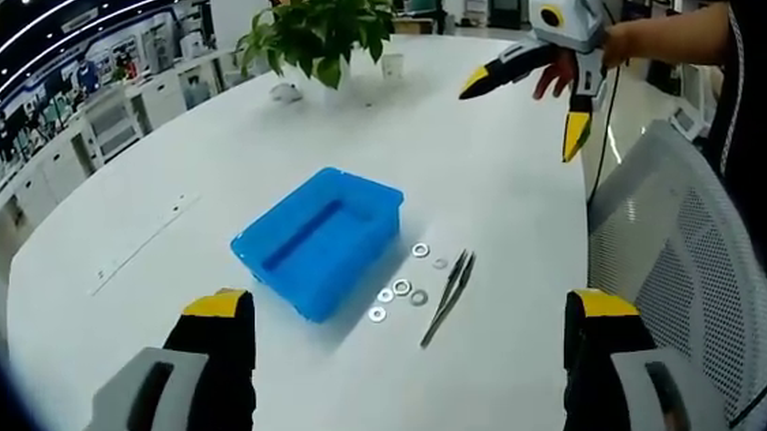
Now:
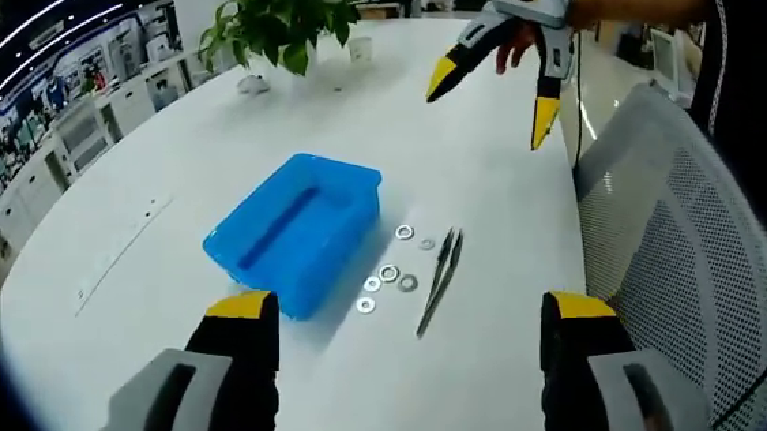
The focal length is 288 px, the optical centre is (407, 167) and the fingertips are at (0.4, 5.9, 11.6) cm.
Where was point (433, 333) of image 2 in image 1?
[439, 345]
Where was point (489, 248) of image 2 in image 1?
[501, 270]
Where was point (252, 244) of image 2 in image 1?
[276, 248]
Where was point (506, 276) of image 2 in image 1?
[513, 298]
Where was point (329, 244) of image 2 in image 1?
[348, 255]
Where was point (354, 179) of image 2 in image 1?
[378, 197]
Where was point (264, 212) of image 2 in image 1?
[291, 219]
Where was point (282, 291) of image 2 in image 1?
[301, 294]
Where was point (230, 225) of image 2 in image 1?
[258, 229]
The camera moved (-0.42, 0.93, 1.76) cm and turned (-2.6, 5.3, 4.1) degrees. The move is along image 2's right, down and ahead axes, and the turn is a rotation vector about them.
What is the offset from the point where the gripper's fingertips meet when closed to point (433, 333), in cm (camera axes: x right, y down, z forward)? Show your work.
Same point in image 1: (439, 345)
Lens distortion: too large to triangulate
Depth ≈ 20.7 cm
Right of the camera ≈ 2.1 cm
Down from the camera ≈ 13.5 cm
Offset = (right, down, depth) - fingertips = (2.1, 13.5, 20.7) - (0.4, 5.9, 11.6) = (1.7, 7.6, 9.1) cm
Between the fingers? no
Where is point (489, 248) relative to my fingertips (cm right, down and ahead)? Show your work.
Same point in image 1: (501, 270)
Lens distortion: too large to triangulate
Depth ≈ 27.2 cm
Right of the camera ≈ 8.3 cm
Down from the camera ≈ 8.1 cm
Offset = (right, down, depth) - fingertips = (8.3, 8.1, 27.2) - (0.4, 5.9, 11.6) = (7.9, 2.2, 15.6) cm
Between the fingers? no
